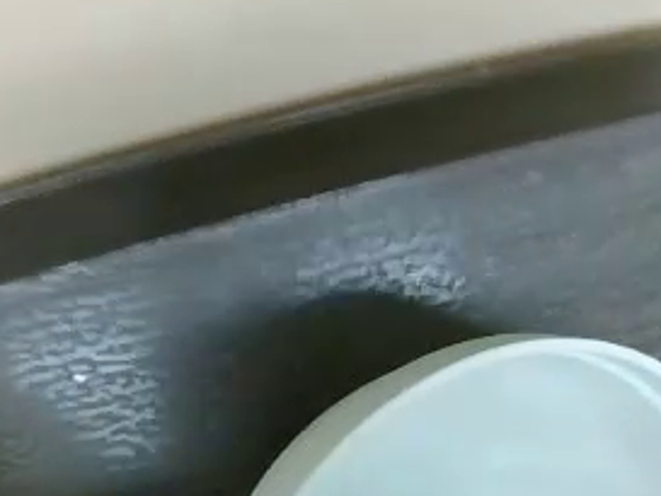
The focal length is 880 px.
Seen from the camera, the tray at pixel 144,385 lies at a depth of 202 millimeters.
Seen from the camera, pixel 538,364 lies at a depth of 168 millimeters.
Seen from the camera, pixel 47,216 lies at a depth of 194 millimeters.
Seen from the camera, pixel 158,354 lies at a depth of 203 millimeters.
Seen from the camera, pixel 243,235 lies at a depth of 205 millimeters.
